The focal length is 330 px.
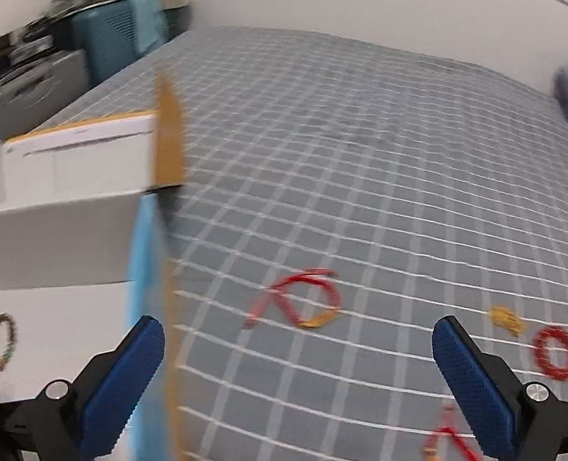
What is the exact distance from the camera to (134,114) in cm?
46.7

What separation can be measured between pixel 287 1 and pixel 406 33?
0.439 meters

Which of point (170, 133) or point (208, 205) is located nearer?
point (170, 133)

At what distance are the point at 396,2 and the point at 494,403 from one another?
3.920 feet

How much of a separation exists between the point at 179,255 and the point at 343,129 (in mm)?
430

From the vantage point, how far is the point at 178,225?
414mm

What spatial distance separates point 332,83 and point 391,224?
546mm

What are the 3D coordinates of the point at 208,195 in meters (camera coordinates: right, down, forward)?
(-0.108, -0.050, 0.466)

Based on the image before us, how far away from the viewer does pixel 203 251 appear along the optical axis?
1.256 ft

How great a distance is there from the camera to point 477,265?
1.249 feet

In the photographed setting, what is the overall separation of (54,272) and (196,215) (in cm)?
20.0

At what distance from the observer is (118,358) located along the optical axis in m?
0.084

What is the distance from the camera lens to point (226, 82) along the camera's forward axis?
812 millimetres

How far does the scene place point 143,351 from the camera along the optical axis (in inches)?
3.81

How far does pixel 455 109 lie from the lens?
0.758 m

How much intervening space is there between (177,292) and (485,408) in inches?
12.55

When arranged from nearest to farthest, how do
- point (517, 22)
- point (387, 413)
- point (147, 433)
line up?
point (147, 433), point (387, 413), point (517, 22)

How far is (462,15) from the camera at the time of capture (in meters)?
0.824

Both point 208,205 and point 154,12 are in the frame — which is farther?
point 154,12

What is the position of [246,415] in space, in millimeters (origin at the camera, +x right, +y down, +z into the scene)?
(-34, 157, 252)

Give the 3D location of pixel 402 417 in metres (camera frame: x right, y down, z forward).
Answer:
(0.101, 0.164, 0.245)

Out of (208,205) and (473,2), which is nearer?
(208,205)

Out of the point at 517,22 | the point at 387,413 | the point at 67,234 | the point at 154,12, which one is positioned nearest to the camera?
the point at 387,413
